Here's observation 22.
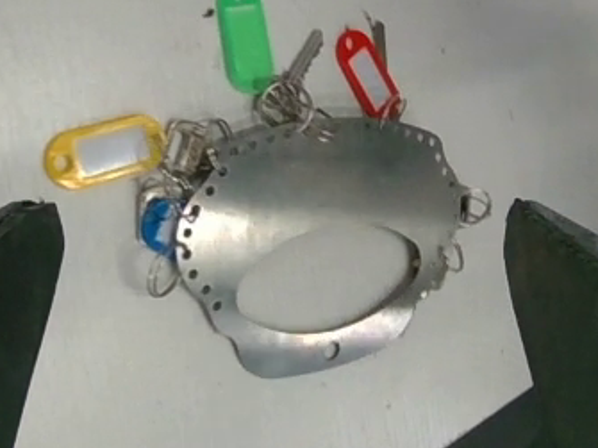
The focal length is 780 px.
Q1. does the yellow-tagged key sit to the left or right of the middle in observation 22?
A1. left

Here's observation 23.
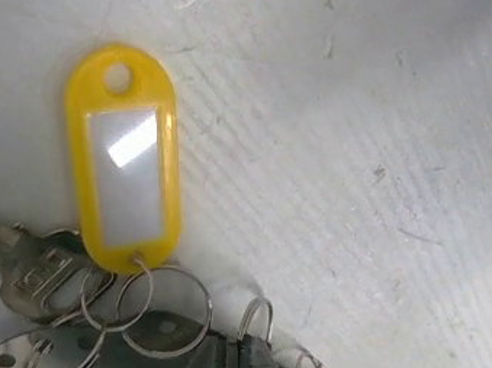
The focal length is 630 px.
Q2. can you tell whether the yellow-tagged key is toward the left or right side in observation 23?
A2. left

